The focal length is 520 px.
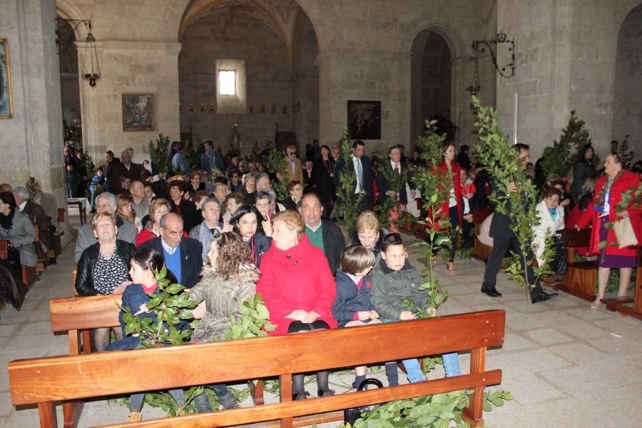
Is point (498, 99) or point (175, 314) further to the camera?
point (498, 99)

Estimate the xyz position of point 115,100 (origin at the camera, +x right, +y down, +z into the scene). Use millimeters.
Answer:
(-5876, -3228, 14891)

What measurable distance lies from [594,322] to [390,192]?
432 centimetres

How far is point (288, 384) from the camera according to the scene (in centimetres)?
274

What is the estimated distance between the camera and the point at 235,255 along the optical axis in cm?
348

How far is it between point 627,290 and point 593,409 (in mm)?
3127

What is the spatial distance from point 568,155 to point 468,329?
27.5ft

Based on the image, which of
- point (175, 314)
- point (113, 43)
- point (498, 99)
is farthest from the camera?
point (113, 43)

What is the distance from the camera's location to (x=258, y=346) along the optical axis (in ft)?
8.62

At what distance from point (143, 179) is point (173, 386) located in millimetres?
8329

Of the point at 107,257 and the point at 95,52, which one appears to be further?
the point at 95,52

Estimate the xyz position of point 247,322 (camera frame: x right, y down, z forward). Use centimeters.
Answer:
(-41, 60, 288)

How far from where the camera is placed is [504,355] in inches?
180

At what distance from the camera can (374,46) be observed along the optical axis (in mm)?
16375

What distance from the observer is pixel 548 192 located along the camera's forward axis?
650 cm

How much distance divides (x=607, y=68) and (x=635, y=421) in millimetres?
8736

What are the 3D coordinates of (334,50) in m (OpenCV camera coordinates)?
(0.43, -5.01, 15.97)

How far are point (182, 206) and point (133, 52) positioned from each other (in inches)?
391

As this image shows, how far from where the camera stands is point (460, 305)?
19.5 ft

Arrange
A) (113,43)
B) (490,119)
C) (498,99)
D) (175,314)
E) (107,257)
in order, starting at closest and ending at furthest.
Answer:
(175,314), (107,257), (490,119), (498,99), (113,43)

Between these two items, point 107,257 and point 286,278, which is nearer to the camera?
point 286,278

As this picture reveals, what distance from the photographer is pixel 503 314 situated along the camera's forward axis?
309 centimetres

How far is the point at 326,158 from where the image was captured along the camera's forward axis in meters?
11.6
